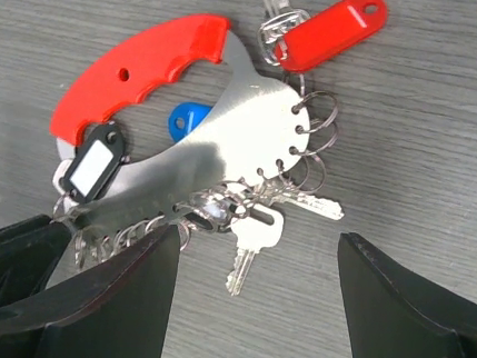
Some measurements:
Prompt: Which way should the red tag near <359, 16> slide to get closer to the centre of the photo, right or left?
(A) left
(B) right
Response: A

Prompt: Which half of a non-mirrored copy of this photo contains the red tag near <359, 16>, left or right?
(A) left
(B) right
Response: B

